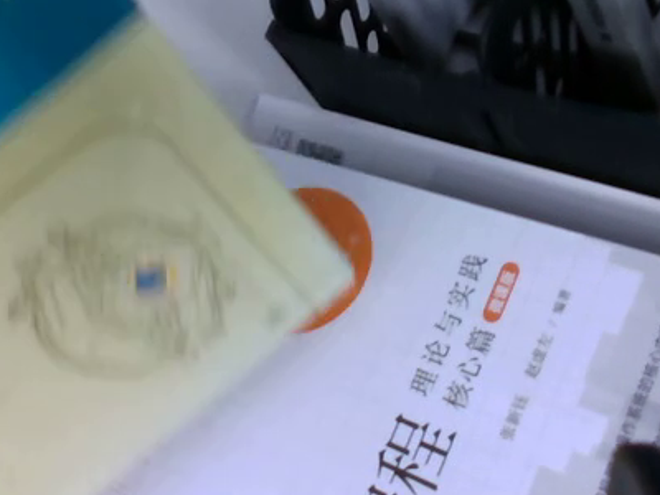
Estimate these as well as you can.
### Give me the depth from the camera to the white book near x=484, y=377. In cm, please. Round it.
29 cm

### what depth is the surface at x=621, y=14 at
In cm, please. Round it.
33 cm

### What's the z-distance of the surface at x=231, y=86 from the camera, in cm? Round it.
46 cm

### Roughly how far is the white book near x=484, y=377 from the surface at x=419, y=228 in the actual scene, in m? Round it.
0.05 m

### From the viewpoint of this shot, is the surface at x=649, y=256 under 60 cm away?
Yes

